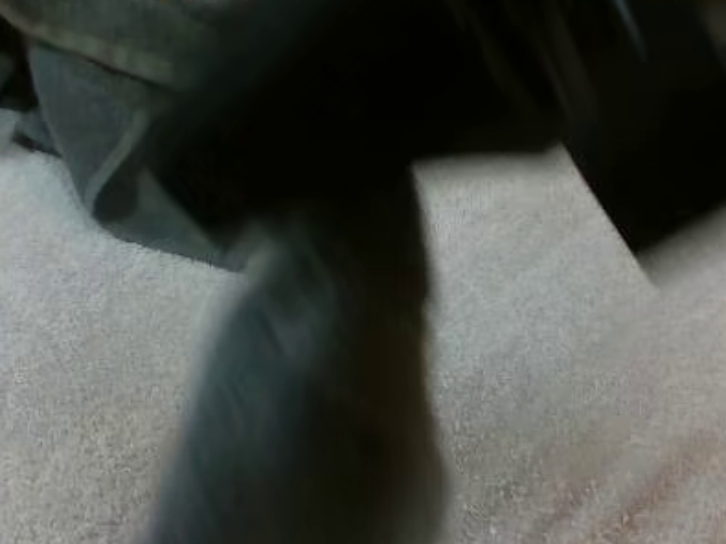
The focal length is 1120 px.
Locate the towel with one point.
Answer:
(302, 438)

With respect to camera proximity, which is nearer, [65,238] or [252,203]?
[252,203]

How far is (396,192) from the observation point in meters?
0.18

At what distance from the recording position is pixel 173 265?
56.6cm

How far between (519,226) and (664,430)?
15.4cm

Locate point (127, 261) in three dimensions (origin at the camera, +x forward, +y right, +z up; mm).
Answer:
(563, -117, 5)

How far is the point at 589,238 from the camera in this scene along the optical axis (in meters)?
0.63

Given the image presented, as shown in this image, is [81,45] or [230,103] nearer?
[230,103]

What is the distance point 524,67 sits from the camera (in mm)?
157

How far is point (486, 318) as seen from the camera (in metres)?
0.57

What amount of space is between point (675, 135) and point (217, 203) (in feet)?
0.25

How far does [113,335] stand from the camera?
20.71 inches

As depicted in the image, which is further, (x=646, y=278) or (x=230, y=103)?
(x=646, y=278)

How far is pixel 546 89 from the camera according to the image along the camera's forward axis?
158 millimetres

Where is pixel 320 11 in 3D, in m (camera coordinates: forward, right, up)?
(0.160, -0.006, 0.036)

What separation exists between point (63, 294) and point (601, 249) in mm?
288

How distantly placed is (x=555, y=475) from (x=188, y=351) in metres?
0.18

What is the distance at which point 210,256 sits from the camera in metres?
0.57
